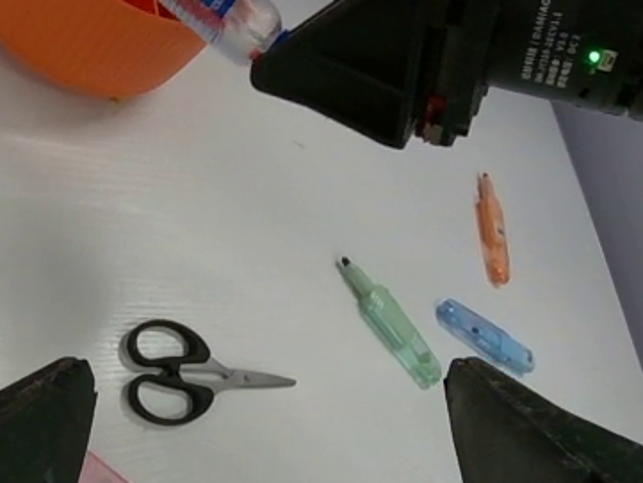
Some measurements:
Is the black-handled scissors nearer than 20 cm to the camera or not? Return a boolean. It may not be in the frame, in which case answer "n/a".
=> false
